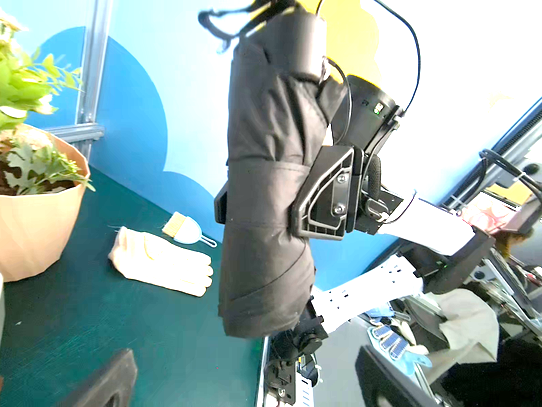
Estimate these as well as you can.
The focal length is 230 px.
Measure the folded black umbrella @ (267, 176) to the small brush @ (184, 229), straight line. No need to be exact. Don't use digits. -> twenty-three inches
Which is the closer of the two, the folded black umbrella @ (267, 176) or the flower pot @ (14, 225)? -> the folded black umbrella
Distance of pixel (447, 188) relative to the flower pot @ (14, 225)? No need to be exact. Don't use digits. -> thirty-four inches
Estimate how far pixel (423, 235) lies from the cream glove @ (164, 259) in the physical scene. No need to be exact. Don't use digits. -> twenty inches
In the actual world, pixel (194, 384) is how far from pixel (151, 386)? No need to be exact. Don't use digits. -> three inches
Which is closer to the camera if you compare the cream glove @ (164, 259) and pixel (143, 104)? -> the cream glove @ (164, 259)
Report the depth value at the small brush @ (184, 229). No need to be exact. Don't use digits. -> twenty-five inches
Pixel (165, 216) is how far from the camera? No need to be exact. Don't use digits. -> twenty-four inches
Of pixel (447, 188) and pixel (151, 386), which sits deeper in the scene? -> pixel (447, 188)
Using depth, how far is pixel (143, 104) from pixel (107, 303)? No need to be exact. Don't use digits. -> nineteen inches
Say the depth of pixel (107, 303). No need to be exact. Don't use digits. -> fourteen inches
